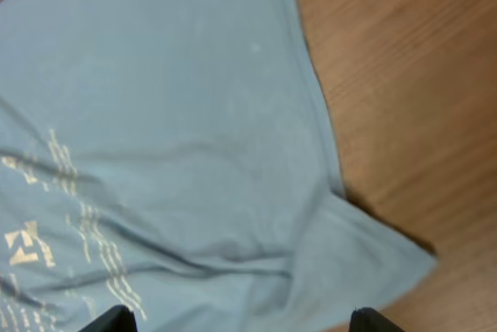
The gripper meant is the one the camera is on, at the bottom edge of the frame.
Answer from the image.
Query: Does the end effector have to travel left to line up with the blue cloth located at (106, 168)?
A) No B) Yes
Result: B
Query: how far do the fingers have to go forward to get to the blue cloth located at (106, 168)
A) 0.06 m B) 0.54 m C) 0.26 m D) 0.12 m
Result: C
